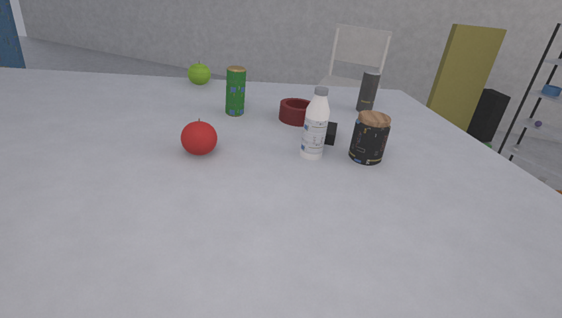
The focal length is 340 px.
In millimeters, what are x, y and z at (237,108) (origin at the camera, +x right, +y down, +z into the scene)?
(-122, -140, 957)

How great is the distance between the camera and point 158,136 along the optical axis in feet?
2.662

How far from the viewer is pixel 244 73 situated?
923mm

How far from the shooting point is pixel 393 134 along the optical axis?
0.983 meters

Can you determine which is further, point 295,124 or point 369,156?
point 295,124

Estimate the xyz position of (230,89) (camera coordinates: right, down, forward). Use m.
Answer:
(-0.138, -0.191, 0.930)

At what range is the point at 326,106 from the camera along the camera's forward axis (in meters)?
0.740

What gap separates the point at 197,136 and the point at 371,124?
14.78 inches

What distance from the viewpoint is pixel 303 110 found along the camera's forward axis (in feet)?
3.070

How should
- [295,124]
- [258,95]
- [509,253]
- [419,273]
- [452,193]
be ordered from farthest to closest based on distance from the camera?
[258,95]
[295,124]
[452,193]
[509,253]
[419,273]

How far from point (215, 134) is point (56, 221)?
33.1 centimetres

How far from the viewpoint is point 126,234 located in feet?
1.684

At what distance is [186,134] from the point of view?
0.711 m

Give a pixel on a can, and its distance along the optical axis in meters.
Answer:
[368, 90], 1.075 meters

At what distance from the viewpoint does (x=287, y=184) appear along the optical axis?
68.7cm

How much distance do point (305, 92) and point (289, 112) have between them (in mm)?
336

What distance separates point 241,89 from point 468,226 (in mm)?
632

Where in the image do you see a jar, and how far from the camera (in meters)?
(369,137), 0.758 meters

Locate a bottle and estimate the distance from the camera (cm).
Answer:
(315, 125), 74.9 cm

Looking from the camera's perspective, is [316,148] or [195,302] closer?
[195,302]
